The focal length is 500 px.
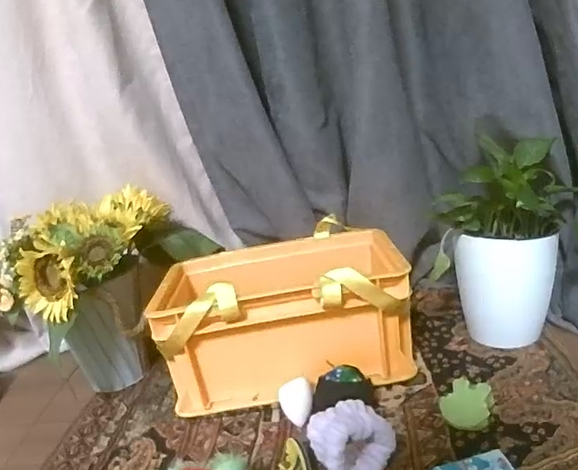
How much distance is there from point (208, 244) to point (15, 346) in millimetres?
476

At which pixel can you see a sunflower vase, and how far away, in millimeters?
(89, 305), 613 millimeters

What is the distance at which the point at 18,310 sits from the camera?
585 millimetres

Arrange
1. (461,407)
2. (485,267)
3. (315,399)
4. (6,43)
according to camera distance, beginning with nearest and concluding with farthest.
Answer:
1. (461,407)
2. (315,399)
3. (485,267)
4. (6,43)

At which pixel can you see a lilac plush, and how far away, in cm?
(352, 444), 39.3 cm

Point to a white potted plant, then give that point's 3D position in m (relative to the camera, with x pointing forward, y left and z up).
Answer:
(508,273), at (0.555, -0.260, -0.038)

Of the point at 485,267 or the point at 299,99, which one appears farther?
the point at 299,99

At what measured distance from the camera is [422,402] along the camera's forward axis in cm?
51.3

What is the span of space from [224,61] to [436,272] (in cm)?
40.6

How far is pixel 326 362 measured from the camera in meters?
0.549

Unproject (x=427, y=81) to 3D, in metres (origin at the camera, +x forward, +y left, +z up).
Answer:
(0.706, -0.195, 0.239)

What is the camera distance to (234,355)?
544 mm

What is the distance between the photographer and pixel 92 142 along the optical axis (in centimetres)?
74.7

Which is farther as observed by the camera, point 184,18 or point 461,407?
point 184,18

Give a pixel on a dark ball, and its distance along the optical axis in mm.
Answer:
(344, 386), 485 mm

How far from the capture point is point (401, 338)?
0.563 meters

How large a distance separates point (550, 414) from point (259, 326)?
0.330 meters

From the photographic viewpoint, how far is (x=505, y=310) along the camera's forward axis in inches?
22.68

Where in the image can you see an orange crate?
(286, 326)

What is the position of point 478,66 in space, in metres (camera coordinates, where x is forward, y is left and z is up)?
(0.616, -0.240, 0.242)

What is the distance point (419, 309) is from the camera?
73.8 cm

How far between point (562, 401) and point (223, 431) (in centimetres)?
38.5

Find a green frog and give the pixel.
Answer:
(465, 404)
